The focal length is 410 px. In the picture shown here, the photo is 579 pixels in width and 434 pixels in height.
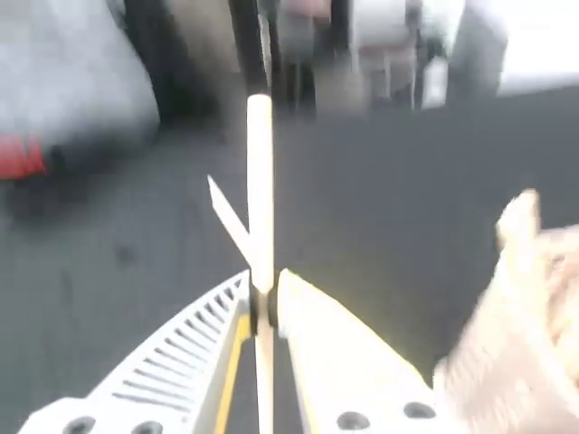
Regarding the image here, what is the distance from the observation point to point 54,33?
41.6 centimetres

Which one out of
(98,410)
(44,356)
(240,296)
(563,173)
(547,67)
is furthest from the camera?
(547,67)

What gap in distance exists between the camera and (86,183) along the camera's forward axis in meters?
0.46

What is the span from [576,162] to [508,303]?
34.4 cm

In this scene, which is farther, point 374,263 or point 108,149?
point 108,149

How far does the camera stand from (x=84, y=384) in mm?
325

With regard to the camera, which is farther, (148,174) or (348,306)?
(148,174)

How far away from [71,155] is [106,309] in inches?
8.11

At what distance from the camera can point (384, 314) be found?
340 mm

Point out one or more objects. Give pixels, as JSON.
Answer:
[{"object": "held chopstick", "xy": [261, 180]}]

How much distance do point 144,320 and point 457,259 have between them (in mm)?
281

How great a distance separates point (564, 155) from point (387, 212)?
21.6 cm

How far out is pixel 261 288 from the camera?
0.420ft

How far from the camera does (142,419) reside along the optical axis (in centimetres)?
6.8

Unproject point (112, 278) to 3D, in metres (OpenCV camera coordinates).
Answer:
(-0.154, 0.061, 0.381)

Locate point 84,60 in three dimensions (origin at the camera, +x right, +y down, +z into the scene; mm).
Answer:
(-210, -163, 445)

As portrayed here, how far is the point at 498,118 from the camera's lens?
1.569 feet

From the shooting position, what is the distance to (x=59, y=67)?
1.413 feet
